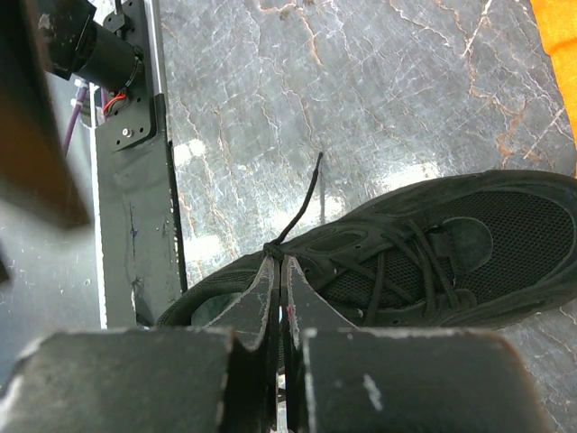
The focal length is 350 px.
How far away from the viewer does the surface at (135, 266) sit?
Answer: Approximately 38.9 centimeters.
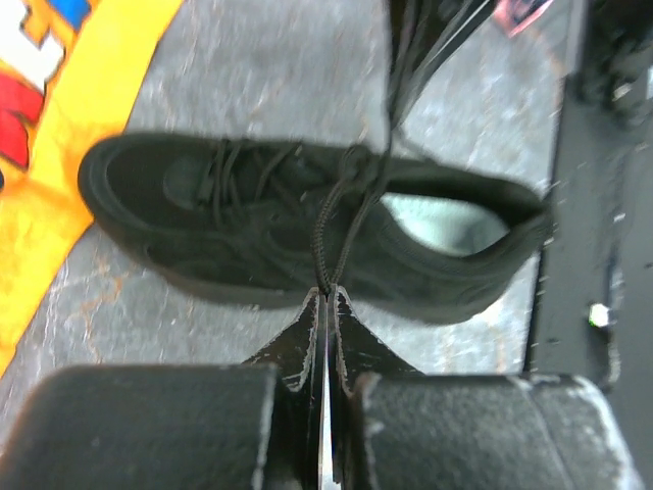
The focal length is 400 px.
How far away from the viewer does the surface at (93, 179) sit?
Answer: Approximately 22.3 centimeters.
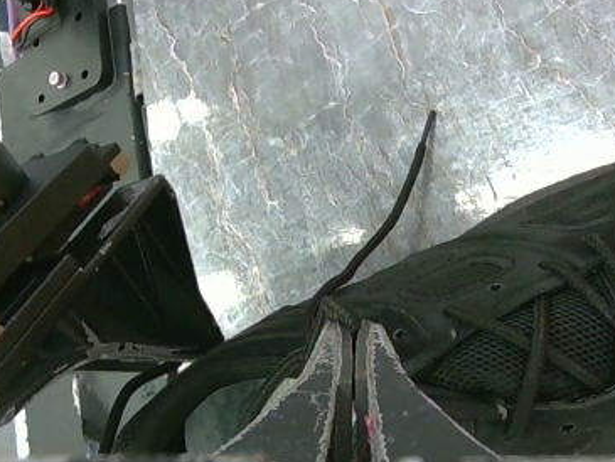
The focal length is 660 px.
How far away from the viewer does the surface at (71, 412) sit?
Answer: Approximately 39.2 centimeters.
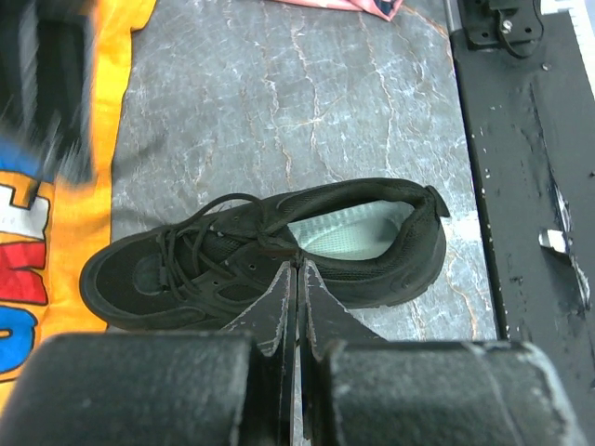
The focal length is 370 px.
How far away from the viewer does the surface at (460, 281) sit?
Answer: Approximately 30.5 centimeters.
